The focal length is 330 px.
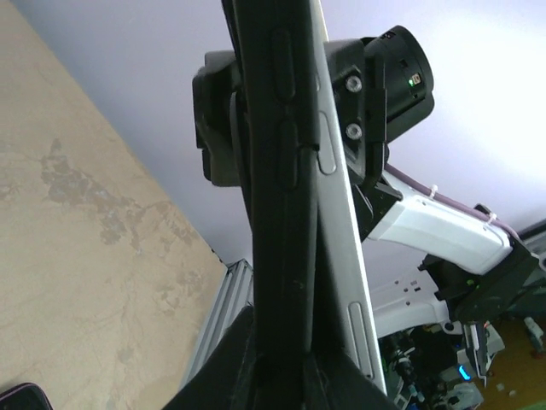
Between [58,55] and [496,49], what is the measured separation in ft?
2.742

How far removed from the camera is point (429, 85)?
0.769ft

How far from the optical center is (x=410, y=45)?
224 mm

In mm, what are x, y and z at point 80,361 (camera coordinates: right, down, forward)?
(-198, 159, 337)

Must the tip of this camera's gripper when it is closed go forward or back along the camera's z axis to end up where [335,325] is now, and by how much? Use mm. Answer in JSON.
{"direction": "back", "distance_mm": 23}

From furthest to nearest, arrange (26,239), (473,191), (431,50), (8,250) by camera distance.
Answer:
(473,191)
(431,50)
(26,239)
(8,250)

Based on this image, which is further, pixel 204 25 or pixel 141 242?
pixel 204 25

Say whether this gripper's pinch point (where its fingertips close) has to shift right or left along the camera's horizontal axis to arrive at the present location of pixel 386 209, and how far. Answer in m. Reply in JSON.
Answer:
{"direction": "right", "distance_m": 0.099}

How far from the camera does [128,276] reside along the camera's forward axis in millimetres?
456

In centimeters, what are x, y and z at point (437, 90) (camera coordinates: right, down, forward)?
(31.7, -22.3, 64.2)

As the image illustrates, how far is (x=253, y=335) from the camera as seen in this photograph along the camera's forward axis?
7.4cm

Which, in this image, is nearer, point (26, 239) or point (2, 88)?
point (26, 239)

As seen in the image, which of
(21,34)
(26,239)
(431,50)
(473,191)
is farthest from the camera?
(473,191)

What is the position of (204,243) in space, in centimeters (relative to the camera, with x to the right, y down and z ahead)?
(-14.5, 7.7, 69.3)

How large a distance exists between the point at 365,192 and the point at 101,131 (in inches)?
19.80

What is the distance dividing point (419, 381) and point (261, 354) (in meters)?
1.966

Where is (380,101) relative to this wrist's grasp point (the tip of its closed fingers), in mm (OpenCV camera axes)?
(55, -89, 80)

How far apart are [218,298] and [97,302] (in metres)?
0.268

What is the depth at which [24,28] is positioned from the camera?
0.555 meters

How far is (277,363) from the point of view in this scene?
0.210 ft

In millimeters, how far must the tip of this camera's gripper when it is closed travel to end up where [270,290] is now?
38

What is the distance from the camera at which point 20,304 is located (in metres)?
0.316

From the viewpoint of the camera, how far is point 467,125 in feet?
2.174

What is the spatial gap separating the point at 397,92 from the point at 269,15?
0.202m

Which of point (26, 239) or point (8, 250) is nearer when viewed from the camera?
point (8, 250)

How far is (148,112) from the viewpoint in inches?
26.67
